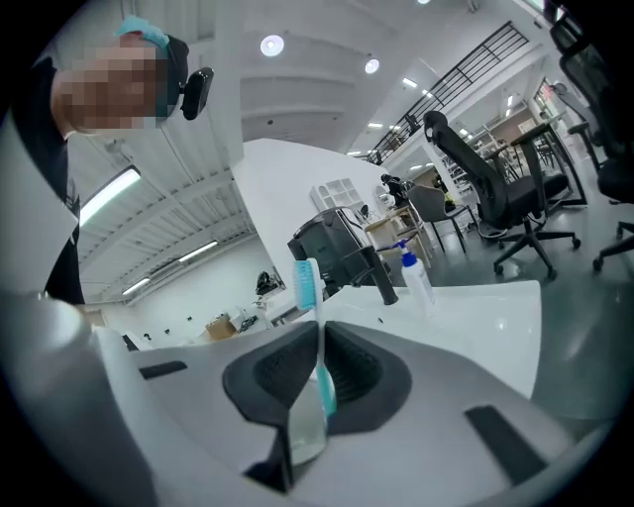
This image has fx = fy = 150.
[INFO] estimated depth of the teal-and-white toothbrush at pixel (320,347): 0.098 m.
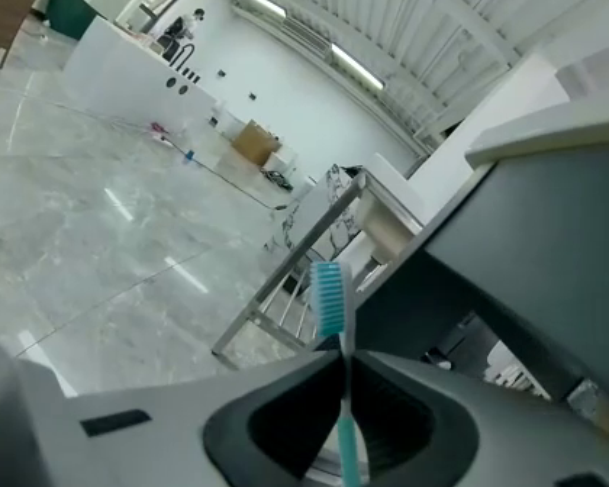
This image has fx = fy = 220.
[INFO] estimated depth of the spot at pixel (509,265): 0.053 m.
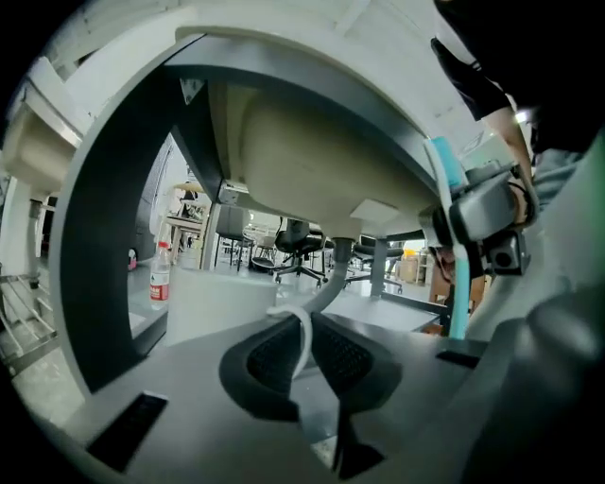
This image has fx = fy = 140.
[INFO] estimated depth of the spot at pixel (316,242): 1.354 m.
